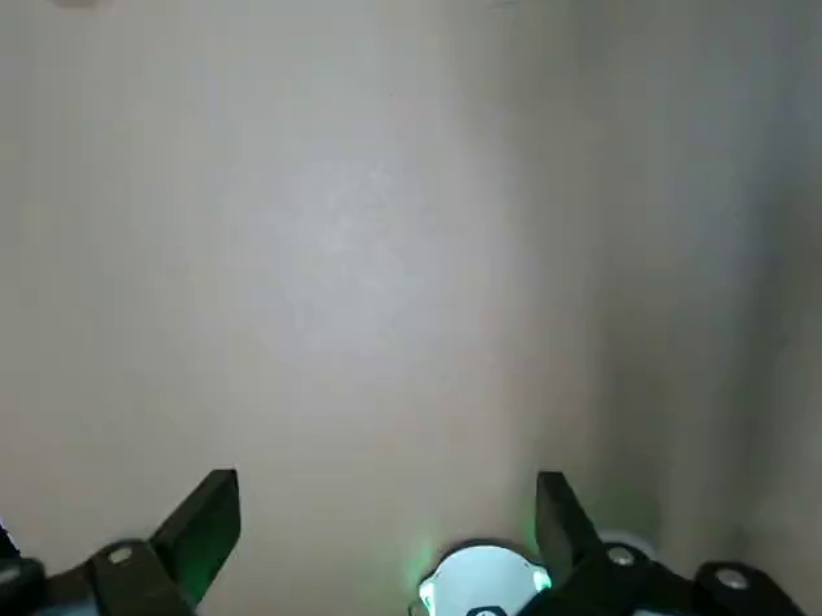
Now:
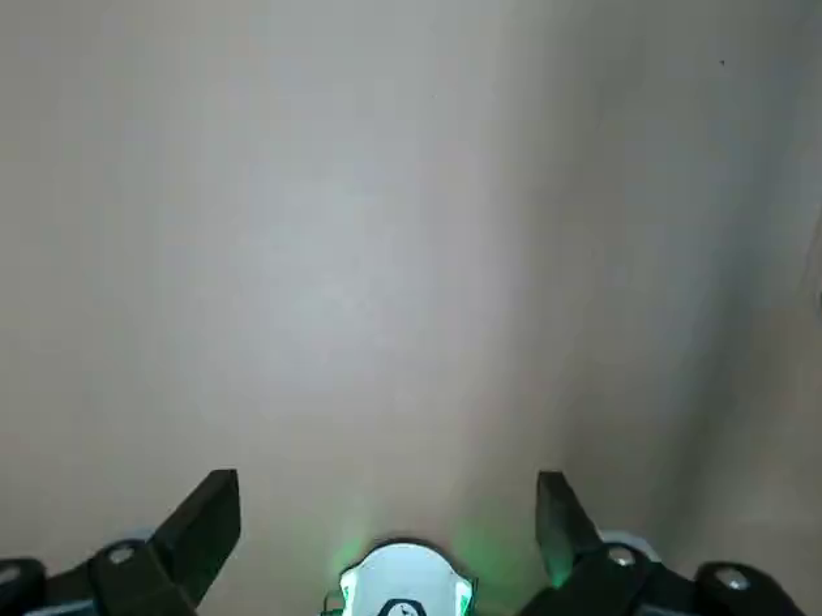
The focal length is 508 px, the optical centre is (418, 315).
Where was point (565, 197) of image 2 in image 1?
[565, 167]
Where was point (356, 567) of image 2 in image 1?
[432, 576]
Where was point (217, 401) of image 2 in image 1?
[256, 448]
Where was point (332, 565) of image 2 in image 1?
[406, 577]
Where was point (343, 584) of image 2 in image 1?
[423, 594]
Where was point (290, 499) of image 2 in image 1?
[351, 524]
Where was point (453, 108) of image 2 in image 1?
[421, 101]
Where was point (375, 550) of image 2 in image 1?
[448, 555]
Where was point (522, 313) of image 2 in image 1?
[544, 300]
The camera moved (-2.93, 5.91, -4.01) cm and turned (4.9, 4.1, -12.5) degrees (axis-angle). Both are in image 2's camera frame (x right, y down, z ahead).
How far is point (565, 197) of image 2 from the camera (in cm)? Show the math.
Same point in image 1: (565, 167)
Lens distortion: small
Corrected for the turn = (565, 167) rotated by (-4.9, -4.1, 12.5) degrees = (547, 245)
Disparity in y = 245 - 197 = 48 px
Pixels from centre = 245 - 315 = -70 px
Depth = (focal length * move down - pixels from centre * move ahead) / disparity = (508 * 5.91 - (-70) * (-4.01)) / 48 = (3002.28 - 280.7) / 48 = 2721.58 / 48 = 56.7 cm
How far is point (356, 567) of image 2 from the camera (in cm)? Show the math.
Same point in image 1: (432, 576)
Lens distortion: small
Corrected for the turn = (432, 576) rotated by (-4.9, -4.1, 12.5) degrees = (331, 627)
Disparity in y = 627 - 567 = 60 px
Pixels from centre = 627 - 315 = 312 px
Depth = (focal length * move down - pixels from centre * move ahead) / disparity = (508 * 5.91 - 312 * (-4.01)) / 60 = (3002.28 - (-1251.12)) / 60 = 4253.4 / 60 = 70.9 cm
